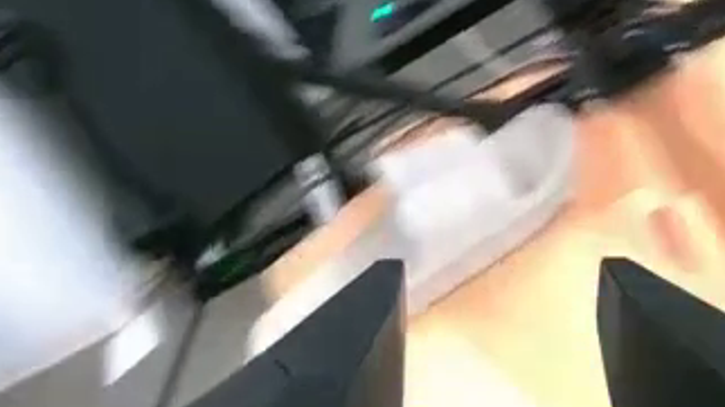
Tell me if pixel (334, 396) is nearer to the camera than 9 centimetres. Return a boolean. True
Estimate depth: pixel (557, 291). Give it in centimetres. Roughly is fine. It's 41 centimetres away.
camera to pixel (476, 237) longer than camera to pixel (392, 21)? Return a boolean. False
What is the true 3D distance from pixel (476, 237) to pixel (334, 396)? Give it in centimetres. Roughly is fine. Looks like 38 centimetres.
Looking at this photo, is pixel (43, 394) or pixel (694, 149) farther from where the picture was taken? Pixel (43, 394), by depth.
